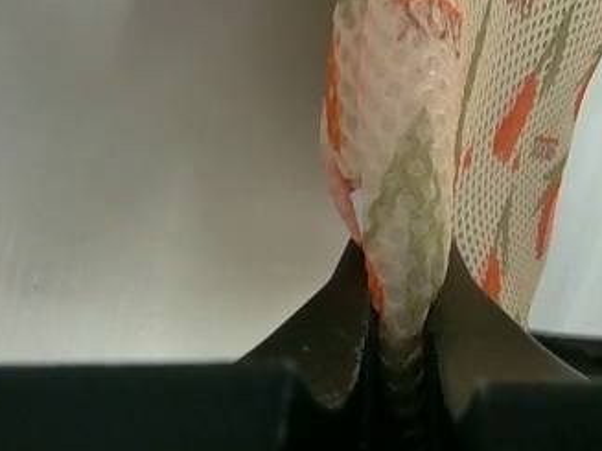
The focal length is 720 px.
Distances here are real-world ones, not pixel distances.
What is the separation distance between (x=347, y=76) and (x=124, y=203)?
86 mm

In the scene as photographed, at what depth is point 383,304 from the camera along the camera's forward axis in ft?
0.33

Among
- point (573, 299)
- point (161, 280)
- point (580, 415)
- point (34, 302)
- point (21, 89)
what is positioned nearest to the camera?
point (580, 415)

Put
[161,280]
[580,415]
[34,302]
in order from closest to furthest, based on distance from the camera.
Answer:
[580,415] → [34,302] → [161,280]

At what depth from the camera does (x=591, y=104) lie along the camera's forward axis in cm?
39.9

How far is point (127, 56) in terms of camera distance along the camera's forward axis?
157 mm

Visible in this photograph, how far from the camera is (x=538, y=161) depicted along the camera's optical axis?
0.621 ft

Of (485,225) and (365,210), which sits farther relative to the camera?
(485,225)

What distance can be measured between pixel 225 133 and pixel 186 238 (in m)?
0.03

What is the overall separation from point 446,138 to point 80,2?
0.08m

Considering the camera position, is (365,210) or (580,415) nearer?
(580,415)

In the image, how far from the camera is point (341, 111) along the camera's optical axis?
0.340 ft

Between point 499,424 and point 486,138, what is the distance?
0.419 ft

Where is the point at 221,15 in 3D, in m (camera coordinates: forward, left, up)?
(0.171, 0.019, 0.050)

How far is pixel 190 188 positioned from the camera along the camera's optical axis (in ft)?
0.61

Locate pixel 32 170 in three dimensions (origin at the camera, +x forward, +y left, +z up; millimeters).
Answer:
(152, 53, 11)

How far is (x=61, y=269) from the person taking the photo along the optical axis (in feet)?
0.55

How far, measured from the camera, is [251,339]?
0.756ft

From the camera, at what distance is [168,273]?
0.19 meters

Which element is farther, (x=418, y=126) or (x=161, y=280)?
(x=161, y=280)

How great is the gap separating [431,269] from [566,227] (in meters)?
0.38

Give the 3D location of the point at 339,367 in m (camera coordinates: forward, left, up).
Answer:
(0.080, -0.004, -0.015)
